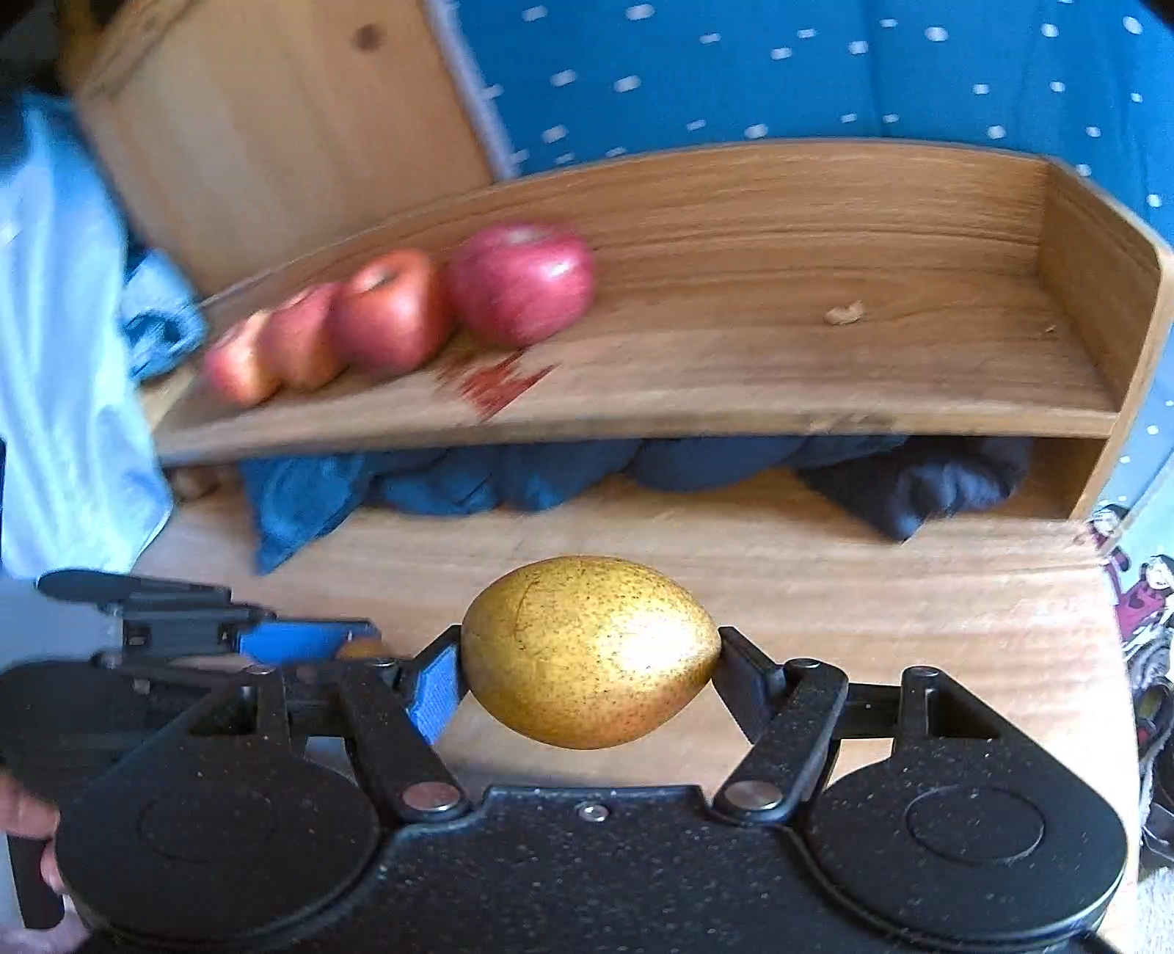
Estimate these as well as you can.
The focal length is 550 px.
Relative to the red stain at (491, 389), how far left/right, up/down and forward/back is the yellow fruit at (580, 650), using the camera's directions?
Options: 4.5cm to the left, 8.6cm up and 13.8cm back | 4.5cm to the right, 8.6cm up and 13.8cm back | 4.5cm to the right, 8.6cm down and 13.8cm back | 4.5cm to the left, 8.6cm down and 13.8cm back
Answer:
4.5cm to the right, 8.6cm down and 13.8cm back
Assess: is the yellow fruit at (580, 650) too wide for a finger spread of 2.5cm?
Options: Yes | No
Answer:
Yes
